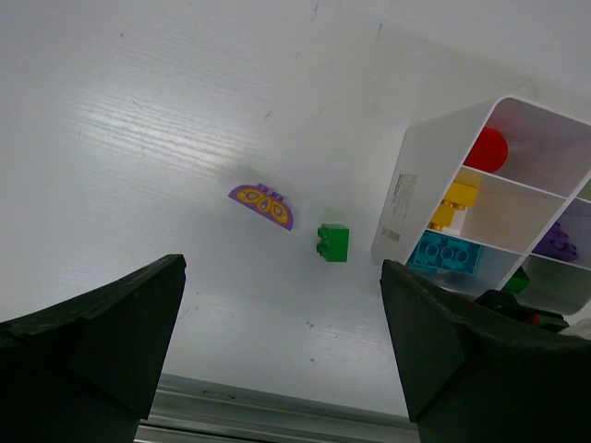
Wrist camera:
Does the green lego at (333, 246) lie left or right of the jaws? right
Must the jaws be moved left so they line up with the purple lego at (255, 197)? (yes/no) yes
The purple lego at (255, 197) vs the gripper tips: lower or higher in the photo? higher
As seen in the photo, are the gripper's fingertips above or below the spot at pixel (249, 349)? above
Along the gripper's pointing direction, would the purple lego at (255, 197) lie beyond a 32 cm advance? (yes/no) no
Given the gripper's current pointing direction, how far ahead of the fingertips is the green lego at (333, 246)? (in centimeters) about 11.5 cm
